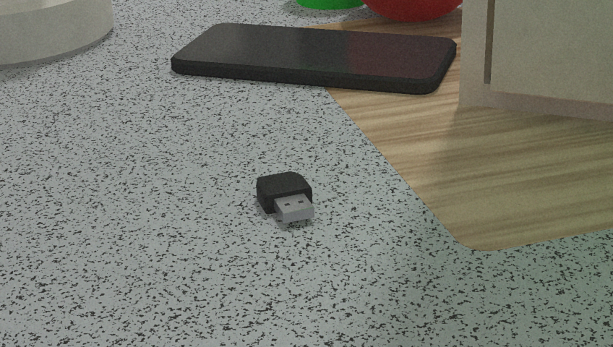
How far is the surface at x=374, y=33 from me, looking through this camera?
Approximately 51.1 cm.
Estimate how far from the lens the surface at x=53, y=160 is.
39.9 cm, roughly.
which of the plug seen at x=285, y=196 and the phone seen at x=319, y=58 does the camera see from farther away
Looks like the phone.
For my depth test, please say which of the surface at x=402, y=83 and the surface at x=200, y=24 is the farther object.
The surface at x=200, y=24 is the farther one.
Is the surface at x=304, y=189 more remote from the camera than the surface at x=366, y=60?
nope
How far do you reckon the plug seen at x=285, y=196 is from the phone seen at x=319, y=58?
approx 14.8 cm
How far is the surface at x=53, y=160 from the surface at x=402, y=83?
I get 16.7 cm.
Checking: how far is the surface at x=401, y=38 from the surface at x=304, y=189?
Approximately 18.0 cm.
